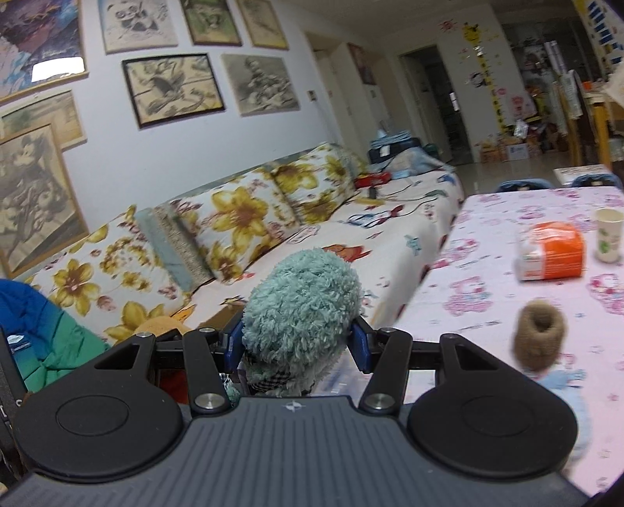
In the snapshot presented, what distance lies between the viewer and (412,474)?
35 millimetres

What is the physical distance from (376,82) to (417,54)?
4.246ft

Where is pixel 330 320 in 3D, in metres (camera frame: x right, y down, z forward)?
(0.011, 0.027, 0.106)

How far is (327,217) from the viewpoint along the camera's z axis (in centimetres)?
136.2

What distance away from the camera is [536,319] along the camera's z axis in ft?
0.657

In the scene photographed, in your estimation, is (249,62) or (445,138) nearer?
(249,62)

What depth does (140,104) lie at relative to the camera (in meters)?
1.021

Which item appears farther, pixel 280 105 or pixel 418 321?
pixel 280 105

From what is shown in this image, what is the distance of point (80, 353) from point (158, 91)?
1143 mm

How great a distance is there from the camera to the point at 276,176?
4.299 feet

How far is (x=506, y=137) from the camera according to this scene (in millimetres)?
2693

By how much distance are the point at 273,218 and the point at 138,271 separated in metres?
0.573

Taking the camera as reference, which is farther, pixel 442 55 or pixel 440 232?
pixel 442 55

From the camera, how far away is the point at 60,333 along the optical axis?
519 mm

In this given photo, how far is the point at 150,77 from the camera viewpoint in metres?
1.039

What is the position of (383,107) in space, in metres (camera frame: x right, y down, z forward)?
(0.885, -1.554, 2.808)

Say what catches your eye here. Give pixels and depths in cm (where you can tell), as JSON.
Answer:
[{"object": "paper cup", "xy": [608, 238]}, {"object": "fluffy teal plush toy", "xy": [300, 304], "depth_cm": 10.6}, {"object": "pink cloth", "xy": [488, 296], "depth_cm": 32.4}, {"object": "tan plush", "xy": [160, 326]}, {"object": "orange packet", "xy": [554, 252]}]

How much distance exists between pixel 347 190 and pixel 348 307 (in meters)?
1.488
